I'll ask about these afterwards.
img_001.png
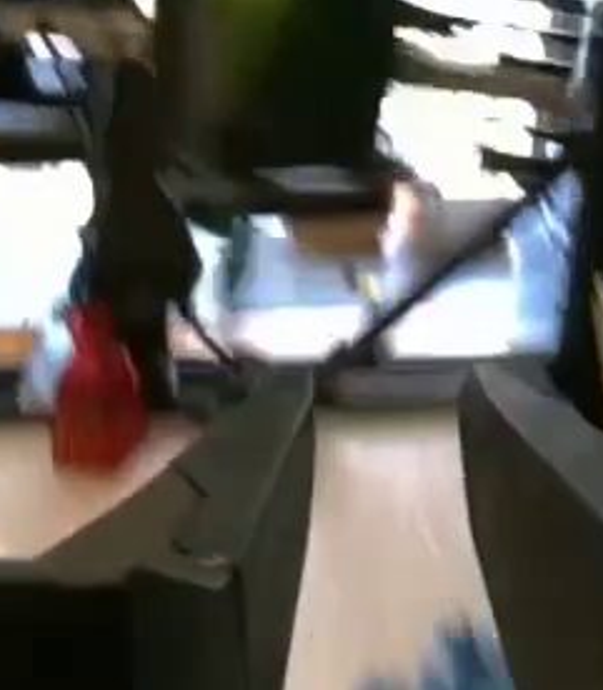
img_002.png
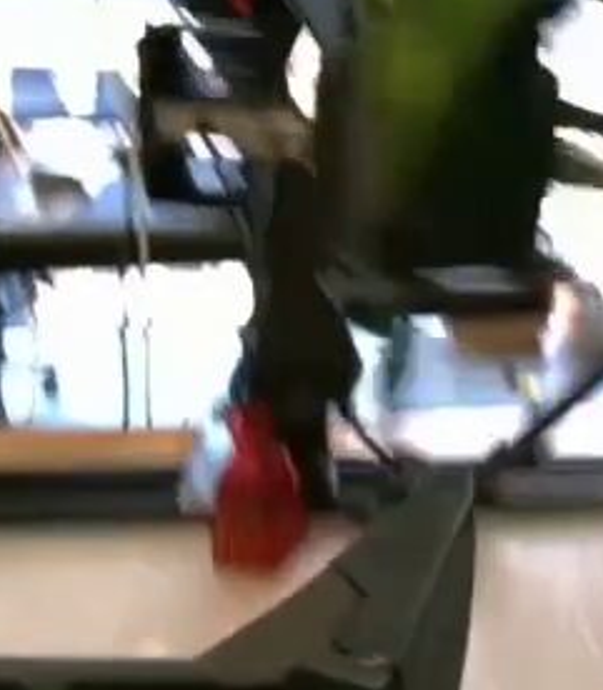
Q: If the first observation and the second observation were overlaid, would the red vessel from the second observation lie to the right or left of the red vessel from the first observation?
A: right
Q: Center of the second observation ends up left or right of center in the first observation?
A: left
